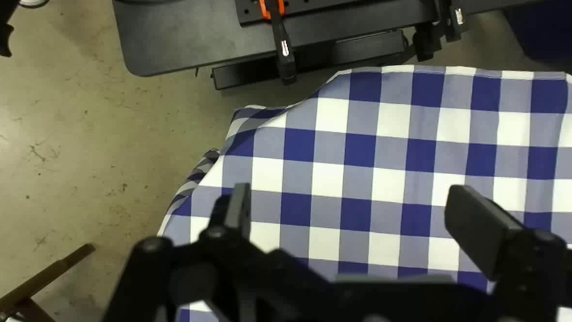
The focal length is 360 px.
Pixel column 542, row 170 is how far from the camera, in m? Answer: 0.484 meters
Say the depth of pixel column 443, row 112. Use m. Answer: 0.482 meters
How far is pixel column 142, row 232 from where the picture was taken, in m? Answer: 1.407 meters
